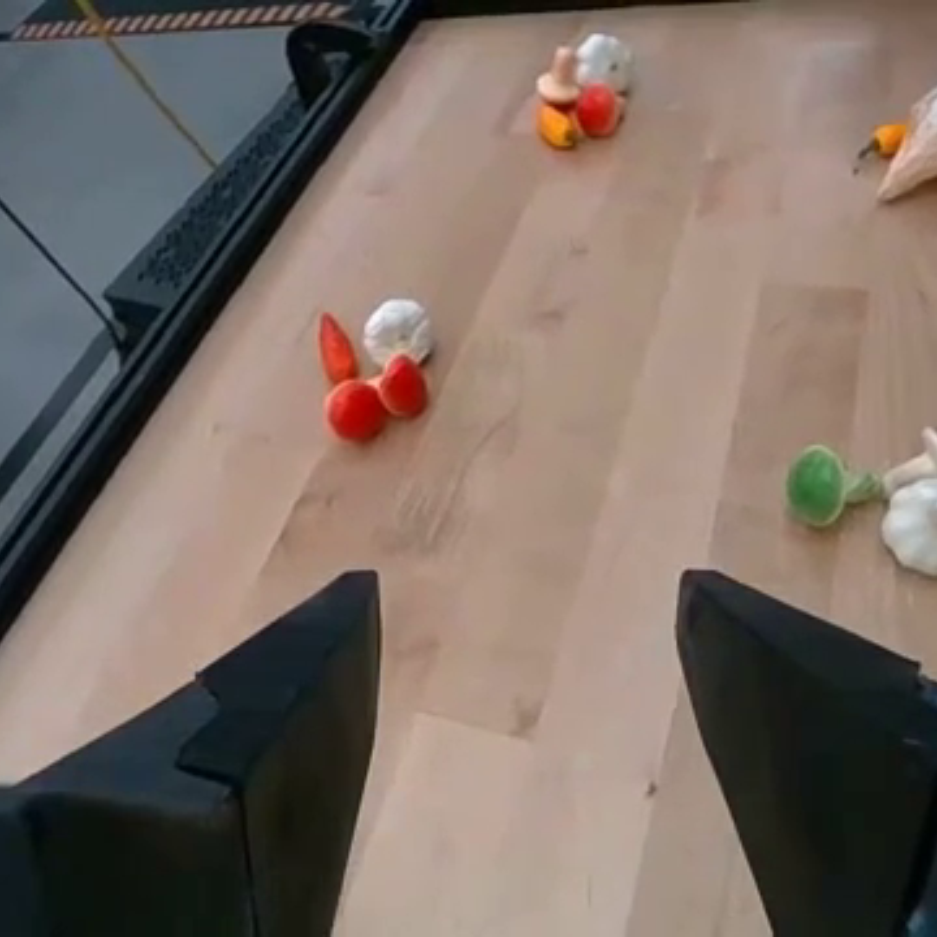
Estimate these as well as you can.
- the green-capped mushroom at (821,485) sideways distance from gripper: right by 13.0 cm
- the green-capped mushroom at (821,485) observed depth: 32.2 cm
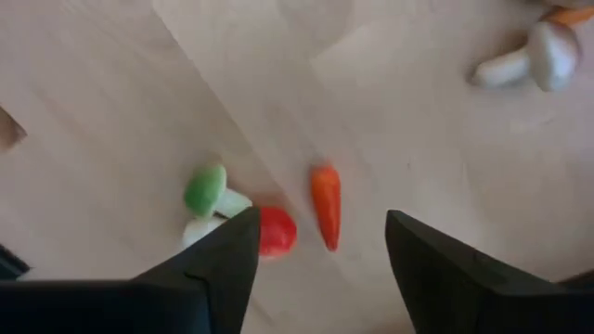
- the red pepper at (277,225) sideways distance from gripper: left by 2.2 cm
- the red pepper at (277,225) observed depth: 15.8 cm
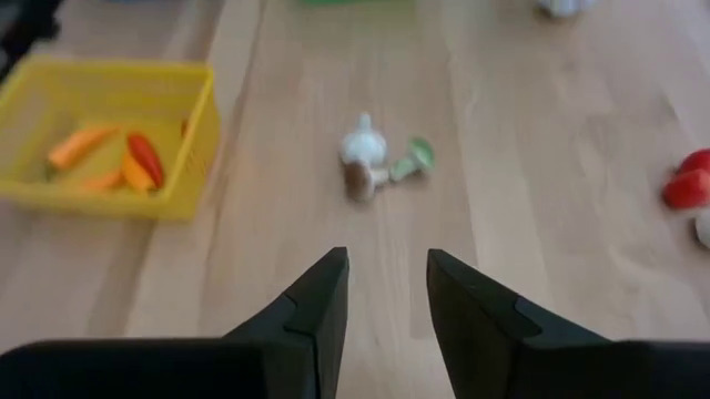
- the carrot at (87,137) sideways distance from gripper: left by 23.4 cm
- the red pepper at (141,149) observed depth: 28.3 cm
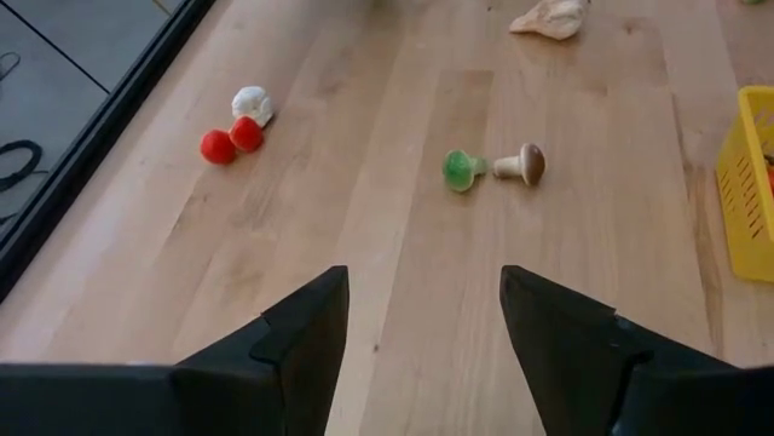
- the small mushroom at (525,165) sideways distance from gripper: right by 8.4 cm
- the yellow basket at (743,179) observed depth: 22.3 cm
